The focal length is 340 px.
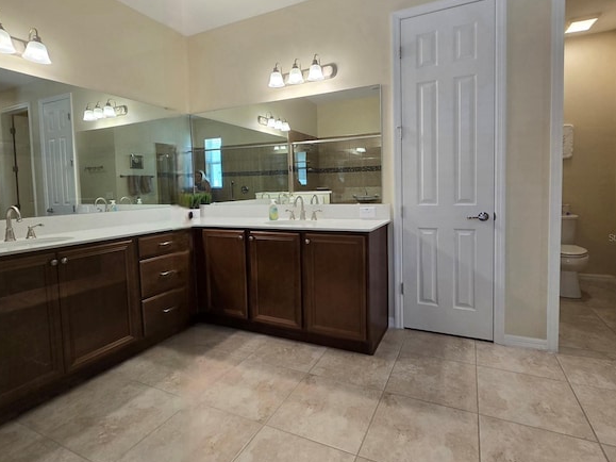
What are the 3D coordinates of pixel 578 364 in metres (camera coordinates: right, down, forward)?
(1.61, 0.80, 2.02)

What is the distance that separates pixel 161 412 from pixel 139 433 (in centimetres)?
15

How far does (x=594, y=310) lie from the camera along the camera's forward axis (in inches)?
114

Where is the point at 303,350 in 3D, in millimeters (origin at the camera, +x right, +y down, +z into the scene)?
(-28, 806, 2286)

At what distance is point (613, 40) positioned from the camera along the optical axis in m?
3.49

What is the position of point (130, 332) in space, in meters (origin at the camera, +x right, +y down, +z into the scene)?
(-1.14, 0.65, 2.18)

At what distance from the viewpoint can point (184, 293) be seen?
2620mm

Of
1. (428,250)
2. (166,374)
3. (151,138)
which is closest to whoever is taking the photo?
(166,374)

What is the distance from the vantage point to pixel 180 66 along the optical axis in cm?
329

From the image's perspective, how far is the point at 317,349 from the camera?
90.4 inches

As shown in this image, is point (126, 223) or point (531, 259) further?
point (126, 223)

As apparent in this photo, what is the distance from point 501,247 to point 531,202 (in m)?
0.33

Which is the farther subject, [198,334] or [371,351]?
[198,334]

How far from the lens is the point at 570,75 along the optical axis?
3.68 metres

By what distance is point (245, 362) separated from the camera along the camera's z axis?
2.15 metres

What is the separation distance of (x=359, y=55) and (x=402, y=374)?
223 cm

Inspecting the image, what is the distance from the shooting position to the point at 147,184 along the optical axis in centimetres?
294

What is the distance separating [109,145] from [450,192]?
8.33 ft

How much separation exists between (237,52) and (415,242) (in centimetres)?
226

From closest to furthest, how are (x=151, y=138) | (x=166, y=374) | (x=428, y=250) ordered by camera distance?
(x=166, y=374) → (x=428, y=250) → (x=151, y=138)

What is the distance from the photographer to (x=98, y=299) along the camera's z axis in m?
1.98

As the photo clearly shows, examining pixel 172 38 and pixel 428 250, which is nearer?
pixel 428 250

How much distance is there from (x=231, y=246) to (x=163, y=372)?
0.96 metres
